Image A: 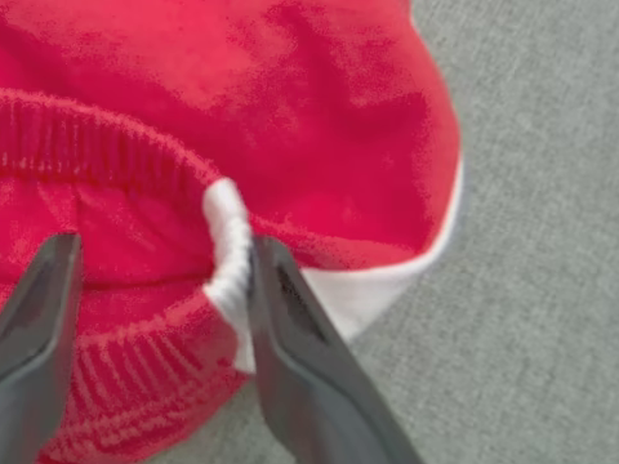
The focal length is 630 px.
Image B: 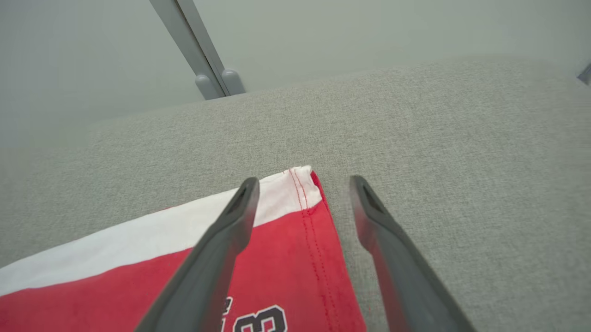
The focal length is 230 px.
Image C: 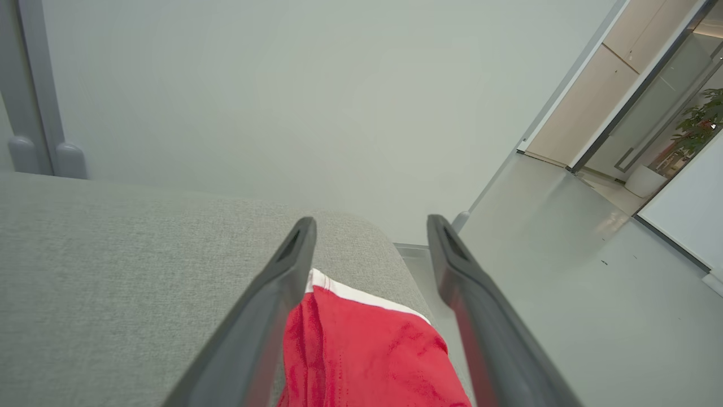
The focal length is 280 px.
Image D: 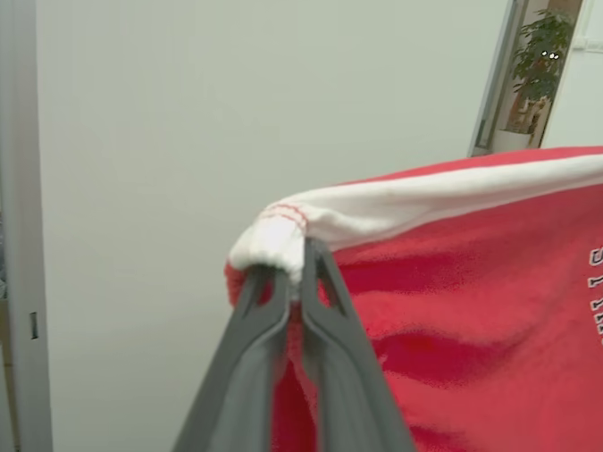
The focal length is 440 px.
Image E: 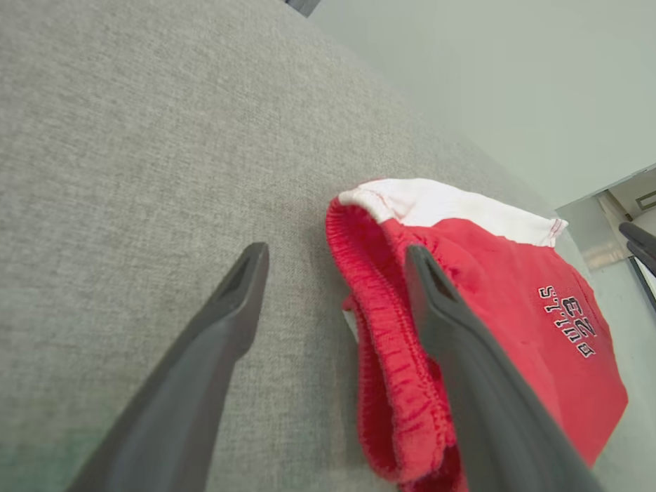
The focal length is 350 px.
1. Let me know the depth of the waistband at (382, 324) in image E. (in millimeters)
It's about 119 mm away.
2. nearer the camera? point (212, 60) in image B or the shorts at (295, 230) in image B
Should be the shorts at (295, 230) in image B.
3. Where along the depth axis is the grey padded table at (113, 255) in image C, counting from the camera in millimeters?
228 mm or so.
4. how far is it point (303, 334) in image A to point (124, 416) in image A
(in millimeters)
Around 39 mm, point to point.
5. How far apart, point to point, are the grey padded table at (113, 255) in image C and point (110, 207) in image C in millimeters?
Around 66 mm.
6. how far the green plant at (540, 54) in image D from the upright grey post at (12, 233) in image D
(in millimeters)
approx 4642 mm
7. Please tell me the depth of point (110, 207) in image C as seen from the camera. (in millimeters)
Close to 266 mm.
